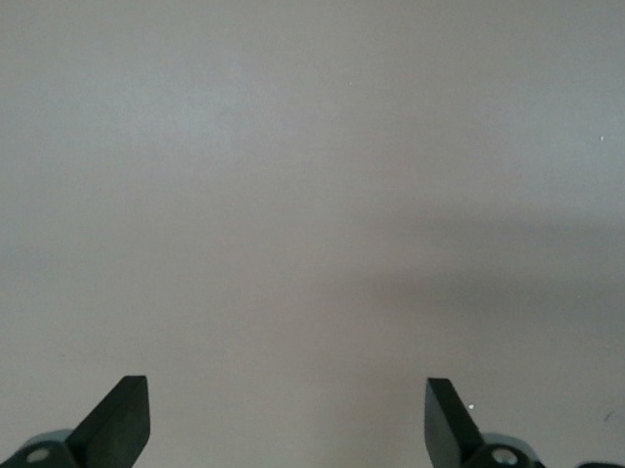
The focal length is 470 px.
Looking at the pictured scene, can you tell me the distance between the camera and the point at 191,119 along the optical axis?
1.998ft

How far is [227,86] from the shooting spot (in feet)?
1.968

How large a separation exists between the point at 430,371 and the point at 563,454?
0.224 metres

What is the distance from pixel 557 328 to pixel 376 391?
25.9 cm

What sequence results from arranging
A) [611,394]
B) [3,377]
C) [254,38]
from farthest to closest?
[3,377], [611,394], [254,38]

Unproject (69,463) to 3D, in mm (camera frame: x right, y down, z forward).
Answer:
(-54, 51, 104)

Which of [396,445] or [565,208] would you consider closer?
[565,208]

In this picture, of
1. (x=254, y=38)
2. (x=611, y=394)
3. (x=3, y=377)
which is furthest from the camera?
(x=3, y=377)

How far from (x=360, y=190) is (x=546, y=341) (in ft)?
1.067

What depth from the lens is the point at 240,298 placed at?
2.109 ft

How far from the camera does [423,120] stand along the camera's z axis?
592mm

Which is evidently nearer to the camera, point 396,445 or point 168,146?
point 168,146

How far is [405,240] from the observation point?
2.024 ft

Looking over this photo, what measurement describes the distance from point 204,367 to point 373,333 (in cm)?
24.2

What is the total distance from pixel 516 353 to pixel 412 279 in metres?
0.176

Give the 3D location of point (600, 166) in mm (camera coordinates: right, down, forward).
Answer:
(367, -87, 590)

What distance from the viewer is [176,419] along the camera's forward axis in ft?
2.221

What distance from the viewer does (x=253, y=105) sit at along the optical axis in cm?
60.2

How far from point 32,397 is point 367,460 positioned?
0.495m

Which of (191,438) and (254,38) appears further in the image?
(191,438)

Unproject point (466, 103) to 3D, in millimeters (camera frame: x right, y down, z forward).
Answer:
(194, -165, 586)

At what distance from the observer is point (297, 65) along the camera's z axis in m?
0.591

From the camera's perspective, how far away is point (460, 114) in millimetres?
588
